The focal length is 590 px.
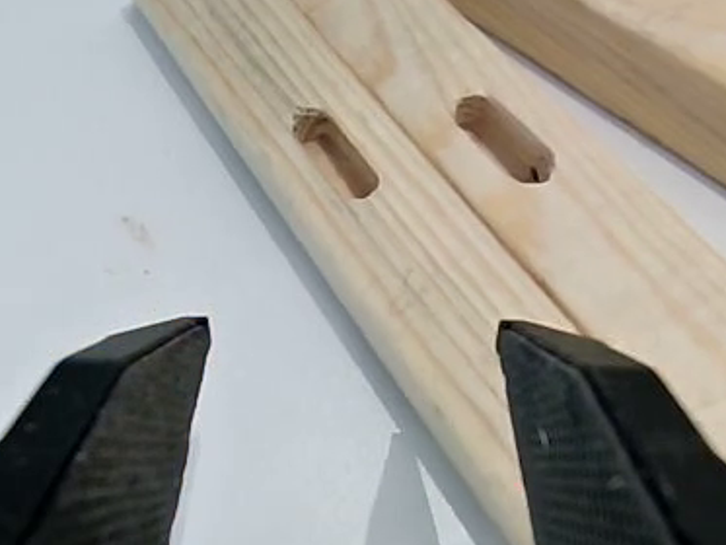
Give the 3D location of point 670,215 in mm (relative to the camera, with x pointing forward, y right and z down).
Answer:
(135, 69, -13)

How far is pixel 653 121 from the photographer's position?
16.5 cm

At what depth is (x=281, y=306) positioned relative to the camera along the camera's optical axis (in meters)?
0.15

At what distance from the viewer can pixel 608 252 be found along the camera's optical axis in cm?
13.1

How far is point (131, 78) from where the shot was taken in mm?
188

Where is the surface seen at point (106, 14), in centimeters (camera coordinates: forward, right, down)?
(20.2, -8.5, -8.5)

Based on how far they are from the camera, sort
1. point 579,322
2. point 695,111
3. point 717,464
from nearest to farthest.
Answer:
point 717,464 < point 579,322 < point 695,111

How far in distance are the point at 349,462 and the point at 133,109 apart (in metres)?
0.12

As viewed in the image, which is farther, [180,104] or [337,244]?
[180,104]

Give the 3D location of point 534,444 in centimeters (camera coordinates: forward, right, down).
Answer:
(8.4, 2.5, 2.5)

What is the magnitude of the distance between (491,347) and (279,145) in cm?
7.4

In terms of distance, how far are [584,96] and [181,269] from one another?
0.12 meters

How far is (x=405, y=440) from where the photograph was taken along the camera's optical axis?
13.2 cm

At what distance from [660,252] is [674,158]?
0.05 m

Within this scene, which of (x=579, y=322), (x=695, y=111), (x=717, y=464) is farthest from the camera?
(x=695, y=111)

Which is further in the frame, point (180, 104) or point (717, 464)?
point (180, 104)

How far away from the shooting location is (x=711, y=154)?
0.520 feet

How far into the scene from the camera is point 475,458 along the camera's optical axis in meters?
0.11

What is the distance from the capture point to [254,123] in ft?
0.51

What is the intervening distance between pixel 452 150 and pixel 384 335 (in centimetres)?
5.0

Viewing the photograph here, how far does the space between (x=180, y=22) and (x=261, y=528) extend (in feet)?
0.46

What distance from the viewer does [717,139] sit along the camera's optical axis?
15.5cm

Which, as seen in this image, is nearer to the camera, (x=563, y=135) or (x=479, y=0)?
(x=563, y=135)
